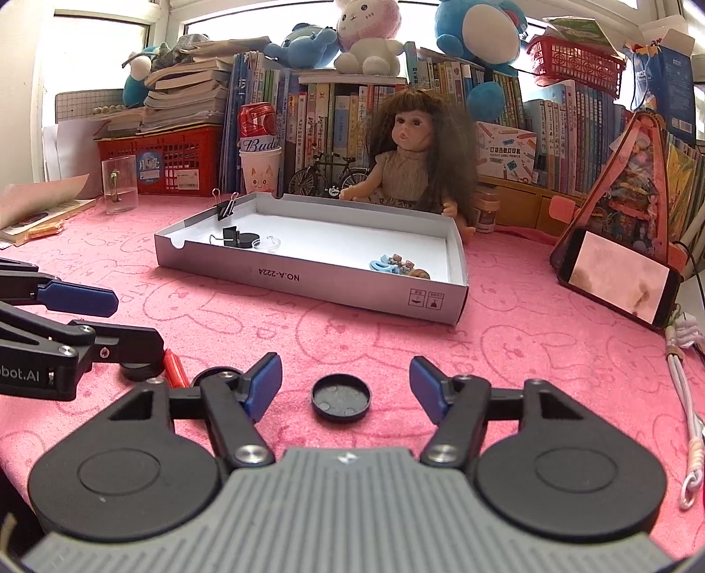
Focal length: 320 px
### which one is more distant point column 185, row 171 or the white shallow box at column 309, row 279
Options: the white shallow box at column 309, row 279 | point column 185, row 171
point column 185, row 171

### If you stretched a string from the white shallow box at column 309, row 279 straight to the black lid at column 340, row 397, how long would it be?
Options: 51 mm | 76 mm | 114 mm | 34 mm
114 mm

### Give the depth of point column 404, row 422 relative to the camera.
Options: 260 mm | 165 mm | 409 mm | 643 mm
165 mm

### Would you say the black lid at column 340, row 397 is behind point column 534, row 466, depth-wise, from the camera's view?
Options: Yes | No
Yes

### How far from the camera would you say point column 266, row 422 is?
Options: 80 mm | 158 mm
158 mm

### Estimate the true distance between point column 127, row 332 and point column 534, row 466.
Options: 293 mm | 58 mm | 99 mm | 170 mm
170 mm

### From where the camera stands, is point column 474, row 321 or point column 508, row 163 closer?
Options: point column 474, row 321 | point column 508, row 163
point column 474, row 321

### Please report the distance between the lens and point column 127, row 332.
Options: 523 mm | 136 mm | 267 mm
136 mm

